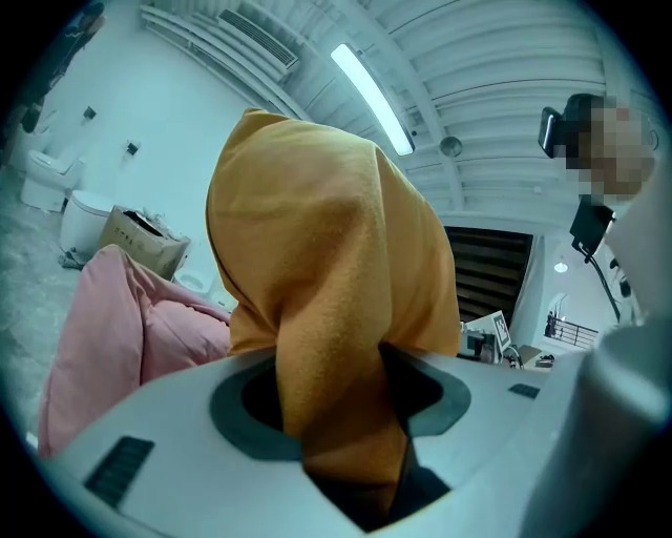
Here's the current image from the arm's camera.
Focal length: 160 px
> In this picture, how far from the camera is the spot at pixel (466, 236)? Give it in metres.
1.972 metres.
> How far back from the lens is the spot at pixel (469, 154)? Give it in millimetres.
1192 millimetres.
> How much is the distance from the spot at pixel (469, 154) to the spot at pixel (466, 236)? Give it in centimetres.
119.6 centimetres.
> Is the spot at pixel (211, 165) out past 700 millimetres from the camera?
Yes.
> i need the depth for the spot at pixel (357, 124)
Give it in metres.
1.577 metres.
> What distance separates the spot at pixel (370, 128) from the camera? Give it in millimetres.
1562 millimetres.
